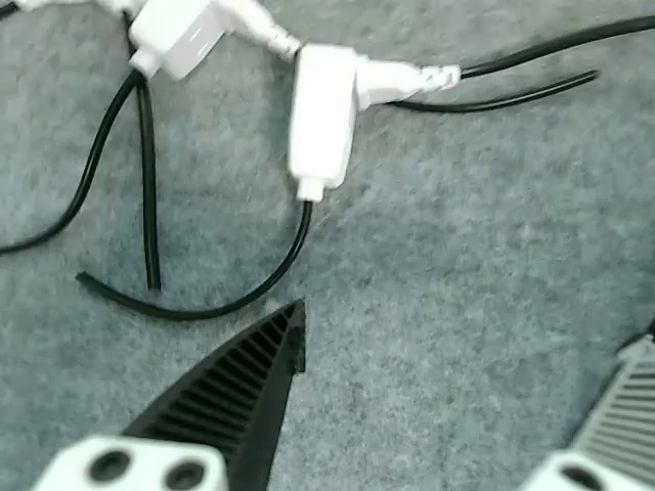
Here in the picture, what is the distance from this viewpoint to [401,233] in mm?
179

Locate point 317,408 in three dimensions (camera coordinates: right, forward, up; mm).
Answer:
(-3, 169, -59)

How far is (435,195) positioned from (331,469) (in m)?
0.108

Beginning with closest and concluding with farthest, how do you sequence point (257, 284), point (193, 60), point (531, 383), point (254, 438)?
point (254, 438) → point (531, 383) → point (257, 284) → point (193, 60)

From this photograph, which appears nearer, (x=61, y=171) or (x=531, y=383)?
(x=531, y=383)

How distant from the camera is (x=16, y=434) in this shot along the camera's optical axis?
180 mm

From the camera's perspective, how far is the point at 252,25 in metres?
0.190

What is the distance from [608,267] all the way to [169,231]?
0.169 meters

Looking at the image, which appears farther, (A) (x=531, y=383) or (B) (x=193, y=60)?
(B) (x=193, y=60)

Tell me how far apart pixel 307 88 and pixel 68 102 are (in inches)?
4.80

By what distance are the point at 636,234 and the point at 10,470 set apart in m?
0.252

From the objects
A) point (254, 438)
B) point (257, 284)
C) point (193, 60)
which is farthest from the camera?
point (193, 60)

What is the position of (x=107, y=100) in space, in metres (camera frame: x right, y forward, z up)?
(-0.098, 0.211, 0.066)

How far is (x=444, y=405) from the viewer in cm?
16.4

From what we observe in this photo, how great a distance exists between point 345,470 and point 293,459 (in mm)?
19

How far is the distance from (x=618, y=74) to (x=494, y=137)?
0.181 ft

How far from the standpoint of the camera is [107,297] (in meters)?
0.185

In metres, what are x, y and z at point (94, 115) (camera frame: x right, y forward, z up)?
(-0.104, 0.210, 0.059)

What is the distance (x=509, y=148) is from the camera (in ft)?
0.595

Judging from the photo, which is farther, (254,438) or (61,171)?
(61,171)

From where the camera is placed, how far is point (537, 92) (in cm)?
18.1

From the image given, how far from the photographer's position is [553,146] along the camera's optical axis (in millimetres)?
180

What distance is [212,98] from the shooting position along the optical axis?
0.669ft
